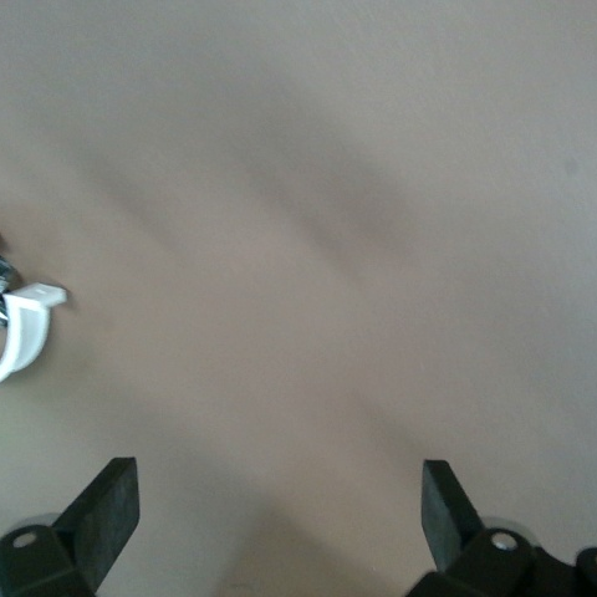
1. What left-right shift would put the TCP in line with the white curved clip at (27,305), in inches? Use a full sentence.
The side-to-side move that centers the gripper on the white curved clip at (27,305) is 6.8 in to the left.
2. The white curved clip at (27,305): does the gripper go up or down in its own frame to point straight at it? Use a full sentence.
In the gripper frame, the vertical direction toward the white curved clip at (27,305) is up.
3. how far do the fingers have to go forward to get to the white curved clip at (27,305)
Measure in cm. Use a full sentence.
Projected onto the approach axis, the distance from the fingertips to the white curved clip at (27,305) comes to 15.0 cm.
